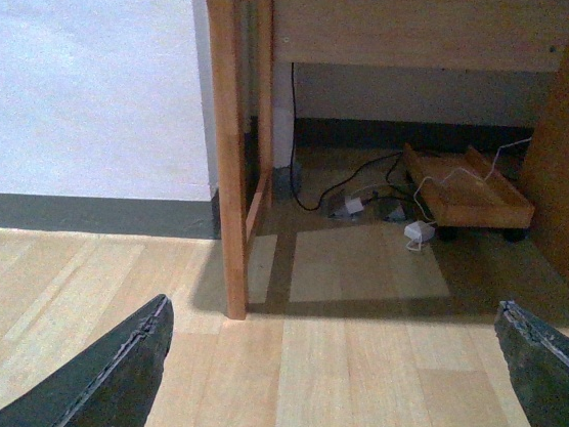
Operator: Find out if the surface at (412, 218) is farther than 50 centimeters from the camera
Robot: yes
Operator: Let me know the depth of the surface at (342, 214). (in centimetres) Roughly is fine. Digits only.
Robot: 116
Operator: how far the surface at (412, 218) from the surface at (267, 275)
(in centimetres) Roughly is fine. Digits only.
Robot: 47
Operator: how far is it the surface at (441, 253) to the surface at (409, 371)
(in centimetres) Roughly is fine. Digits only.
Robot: 39
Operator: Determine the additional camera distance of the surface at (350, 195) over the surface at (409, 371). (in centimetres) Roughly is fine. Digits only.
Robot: 57
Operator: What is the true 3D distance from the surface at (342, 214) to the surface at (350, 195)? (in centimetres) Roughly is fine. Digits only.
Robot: 12
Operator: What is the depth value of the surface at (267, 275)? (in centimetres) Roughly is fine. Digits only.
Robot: 92
